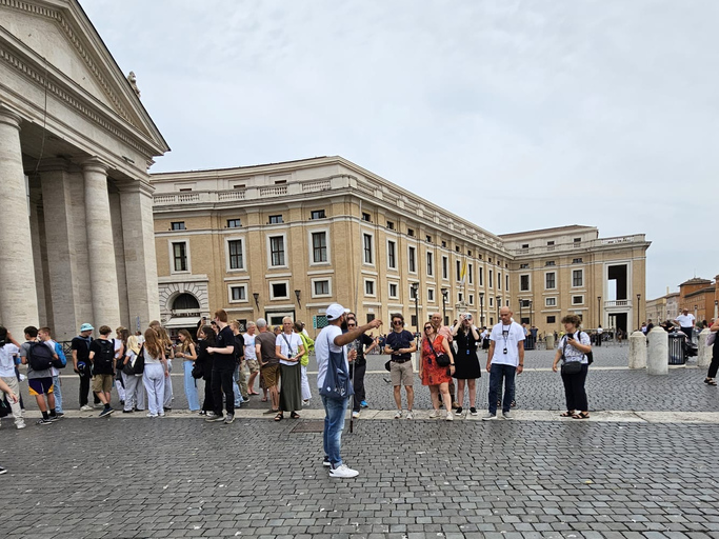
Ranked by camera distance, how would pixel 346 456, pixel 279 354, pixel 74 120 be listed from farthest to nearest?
pixel 74 120 > pixel 279 354 > pixel 346 456

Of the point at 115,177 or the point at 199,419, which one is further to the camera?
the point at 115,177

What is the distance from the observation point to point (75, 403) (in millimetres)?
9517

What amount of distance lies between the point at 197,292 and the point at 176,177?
14.0m

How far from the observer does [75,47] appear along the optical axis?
65.7 feet

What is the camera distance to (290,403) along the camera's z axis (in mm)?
7124

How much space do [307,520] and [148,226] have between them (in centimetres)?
2450

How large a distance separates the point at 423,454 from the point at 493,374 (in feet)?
7.46

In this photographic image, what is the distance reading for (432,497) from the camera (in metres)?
3.92

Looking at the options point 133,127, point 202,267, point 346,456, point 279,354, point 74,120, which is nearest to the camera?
point 346,456

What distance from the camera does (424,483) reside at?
4241 millimetres

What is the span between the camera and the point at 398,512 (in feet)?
12.0

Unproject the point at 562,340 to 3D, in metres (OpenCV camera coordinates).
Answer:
(3.35, 1.17, 6.53)

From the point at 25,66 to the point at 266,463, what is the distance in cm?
1925

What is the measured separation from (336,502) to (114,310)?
67.6 feet

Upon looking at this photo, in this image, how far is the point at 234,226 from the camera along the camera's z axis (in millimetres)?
34347

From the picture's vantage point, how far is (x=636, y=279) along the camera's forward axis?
2055 inches

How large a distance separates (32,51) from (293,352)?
684 inches

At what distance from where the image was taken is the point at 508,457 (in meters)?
4.86

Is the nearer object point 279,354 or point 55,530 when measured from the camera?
point 55,530

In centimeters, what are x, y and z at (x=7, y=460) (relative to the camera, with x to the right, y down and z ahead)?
(-475, 258, 555)

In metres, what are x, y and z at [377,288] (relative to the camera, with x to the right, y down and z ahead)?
(1.54, 1.65, 33.91)

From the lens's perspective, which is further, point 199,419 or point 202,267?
point 202,267
